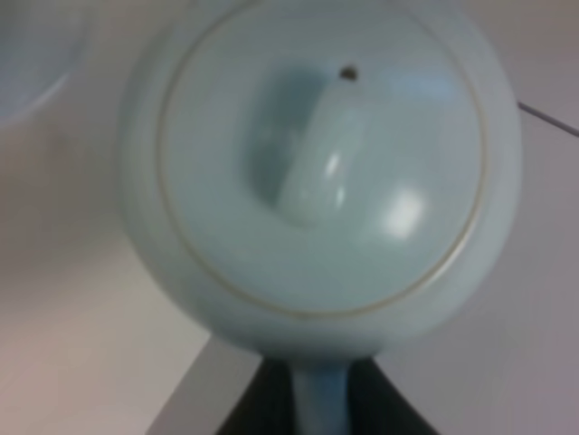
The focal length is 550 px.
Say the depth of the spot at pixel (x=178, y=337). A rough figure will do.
29 cm
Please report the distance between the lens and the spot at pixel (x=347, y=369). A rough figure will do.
11 cm
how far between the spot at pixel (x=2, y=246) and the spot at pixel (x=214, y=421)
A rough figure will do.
22 cm
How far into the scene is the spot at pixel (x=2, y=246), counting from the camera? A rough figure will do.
19 cm
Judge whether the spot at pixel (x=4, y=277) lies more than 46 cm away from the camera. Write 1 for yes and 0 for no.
0
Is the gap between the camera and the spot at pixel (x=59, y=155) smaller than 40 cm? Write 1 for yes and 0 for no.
1
